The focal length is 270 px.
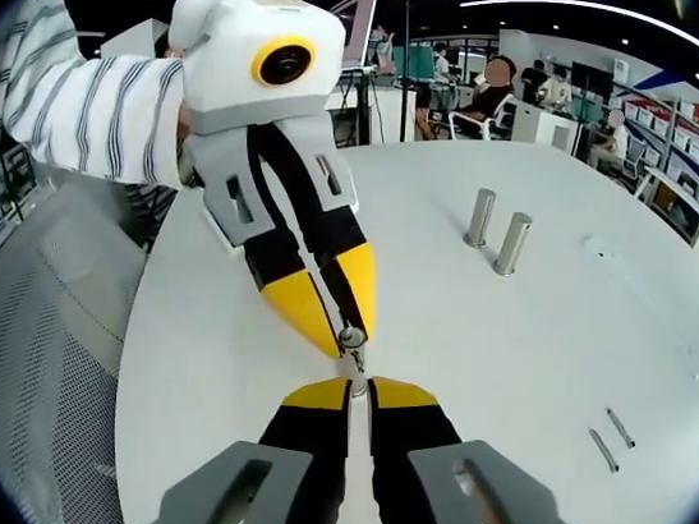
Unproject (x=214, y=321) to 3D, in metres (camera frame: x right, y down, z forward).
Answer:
(-0.120, 0.053, 0.216)

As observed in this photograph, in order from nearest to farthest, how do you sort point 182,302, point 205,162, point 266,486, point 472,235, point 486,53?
point 266,486, point 205,162, point 182,302, point 472,235, point 486,53

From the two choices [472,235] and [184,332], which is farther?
[472,235]

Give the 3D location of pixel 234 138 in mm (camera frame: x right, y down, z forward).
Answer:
(-58, -62, 118)

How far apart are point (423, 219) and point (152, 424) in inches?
14.03

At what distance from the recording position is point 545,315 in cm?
20.5

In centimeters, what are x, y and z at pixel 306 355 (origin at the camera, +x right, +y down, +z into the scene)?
(-3.2, 7.0, 19.2)

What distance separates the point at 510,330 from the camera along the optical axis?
198mm

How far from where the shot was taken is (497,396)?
0.156 meters

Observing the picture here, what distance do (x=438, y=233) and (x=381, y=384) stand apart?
239 millimetres

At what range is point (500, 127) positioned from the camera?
2921mm

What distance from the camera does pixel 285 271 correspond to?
0.119 metres

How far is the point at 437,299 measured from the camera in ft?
0.756

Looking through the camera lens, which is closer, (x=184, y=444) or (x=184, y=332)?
(x=184, y=444)

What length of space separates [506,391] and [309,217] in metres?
0.180

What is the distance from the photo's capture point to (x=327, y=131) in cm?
14.4

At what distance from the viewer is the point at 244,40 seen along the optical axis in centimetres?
7.1

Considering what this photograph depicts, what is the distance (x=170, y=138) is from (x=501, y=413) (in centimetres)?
29.5

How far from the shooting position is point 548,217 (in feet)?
1.111

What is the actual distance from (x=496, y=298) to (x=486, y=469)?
21.1 cm

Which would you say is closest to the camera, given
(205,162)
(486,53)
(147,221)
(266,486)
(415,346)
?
(266,486)

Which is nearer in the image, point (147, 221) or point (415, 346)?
point (415, 346)
